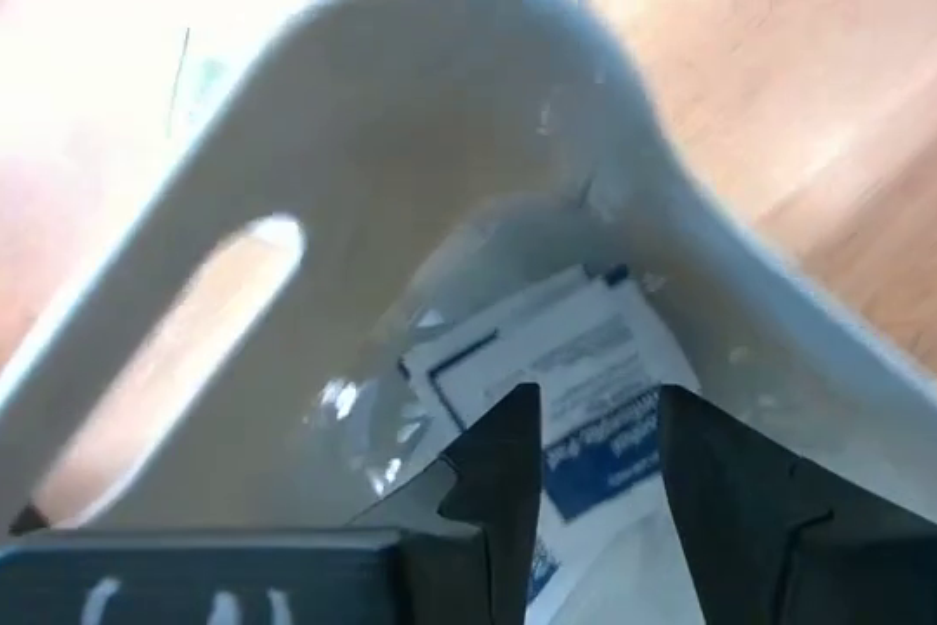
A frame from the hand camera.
horizontal and vertical TCP correction for the blue-printed white packet located at 594,348 ... 1 millimeter left and 3 millimeters up.
the blue-printed white packet located at 594,348 axial distance ahead of gripper ... 27 millimeters.
